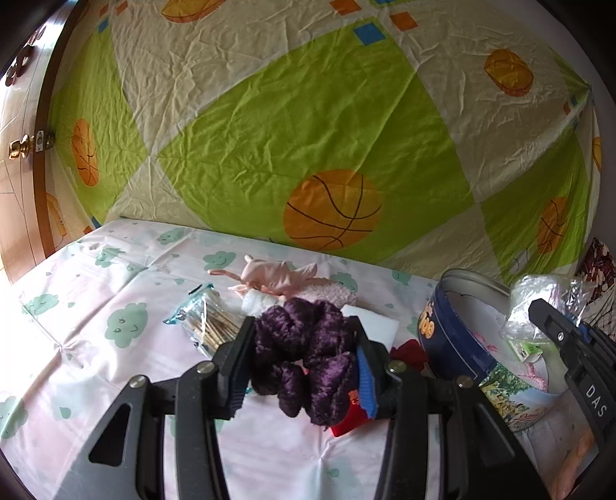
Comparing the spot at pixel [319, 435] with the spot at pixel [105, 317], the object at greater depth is the spot at pixel [105, 317].
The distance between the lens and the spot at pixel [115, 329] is 17 centimetres.
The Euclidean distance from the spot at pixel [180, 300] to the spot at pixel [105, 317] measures 9 centimetres.
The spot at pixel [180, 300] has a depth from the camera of 24 centimetres.
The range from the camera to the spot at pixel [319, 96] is 26 centimetres.
